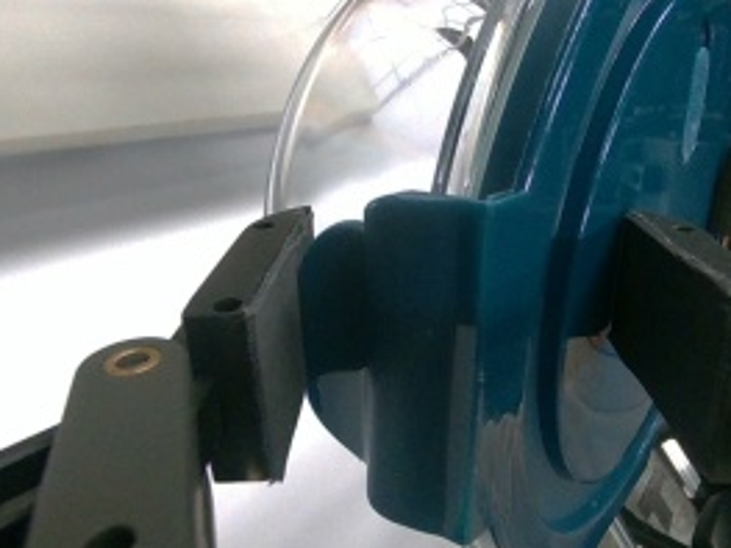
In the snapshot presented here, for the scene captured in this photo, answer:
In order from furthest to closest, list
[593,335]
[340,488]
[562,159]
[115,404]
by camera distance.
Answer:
1. [340,488]
2. [593,335]
3. [562,159]
4. [115,404]

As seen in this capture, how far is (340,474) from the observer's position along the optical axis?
0.941ft

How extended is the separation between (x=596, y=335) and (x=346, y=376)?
1.91 inches

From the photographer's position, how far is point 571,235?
0.312 feet

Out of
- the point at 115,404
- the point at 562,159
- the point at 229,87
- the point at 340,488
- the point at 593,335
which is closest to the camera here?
the point at 115,404

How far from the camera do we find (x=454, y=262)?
0.084 metres

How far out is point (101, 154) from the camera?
28.3 cm

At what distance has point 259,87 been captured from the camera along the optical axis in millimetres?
344

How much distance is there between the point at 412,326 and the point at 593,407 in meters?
0.062

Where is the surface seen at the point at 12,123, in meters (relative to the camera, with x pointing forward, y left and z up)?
(0.249, 0.137, 0.059)

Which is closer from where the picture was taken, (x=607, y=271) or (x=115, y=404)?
(x=115, y=404)

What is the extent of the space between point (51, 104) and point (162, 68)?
0.062 metres

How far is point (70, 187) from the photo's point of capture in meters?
0.268

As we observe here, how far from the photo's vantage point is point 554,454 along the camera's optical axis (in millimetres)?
114

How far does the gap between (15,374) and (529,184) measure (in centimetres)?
20.9

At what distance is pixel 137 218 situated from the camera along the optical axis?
0.922 feet

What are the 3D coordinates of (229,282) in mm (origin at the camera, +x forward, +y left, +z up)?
(86, 19, -1)

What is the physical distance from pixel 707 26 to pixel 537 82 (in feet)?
0.229

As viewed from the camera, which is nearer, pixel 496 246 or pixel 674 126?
pixel 496 246

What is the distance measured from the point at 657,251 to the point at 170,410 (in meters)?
0.075

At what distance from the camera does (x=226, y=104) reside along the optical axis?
32.3 centimetres

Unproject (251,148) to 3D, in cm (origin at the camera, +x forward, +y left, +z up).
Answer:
(34.0, 6.2, 6.9)
